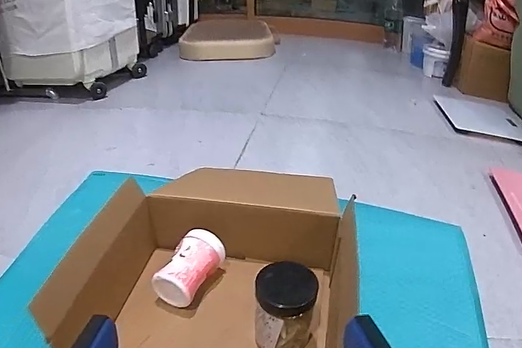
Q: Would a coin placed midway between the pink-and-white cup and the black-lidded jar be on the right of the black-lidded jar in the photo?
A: no
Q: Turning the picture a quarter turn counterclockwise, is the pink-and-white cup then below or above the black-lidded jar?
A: below
